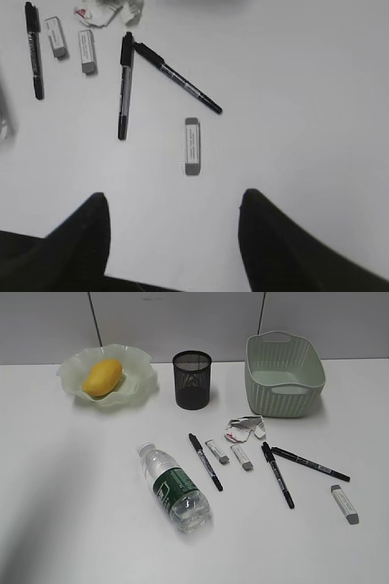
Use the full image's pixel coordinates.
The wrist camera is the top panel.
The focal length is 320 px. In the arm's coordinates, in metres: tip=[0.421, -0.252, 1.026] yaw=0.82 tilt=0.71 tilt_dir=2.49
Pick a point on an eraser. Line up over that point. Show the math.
Eraser: pixel (192, 146)
Spot straight below the gripper: (190, 232)
Gap right in the picture ≈ 0.005 m
Gap up in the picture ≈ 0.093 m
Picture right, in the arm's axes = (cos(yaw), sin(yaw)) = (cos(0.82), sin(0.82)) = (0.682, 0.731)
Picture up, in the arm's axes = (-sin(yaw), cos(yaw)) = (-0.731, 0.682)
Move = gap right × picture right + gap up × picture up = 0.005 × (0.682, 0.731) + 0.093 × (-0.731, 0.682) = (-0.065, 0.067) m
Goal = tip + move = (0.421, -0.252) + (-0.065, 0.067) = (0.356, -0.185) m
Distance to move = √((-0.065)² + 0.067²) = 0.093 m
Lined up already (within 0.02 m)? 0.093 ≥ 0.02, so no
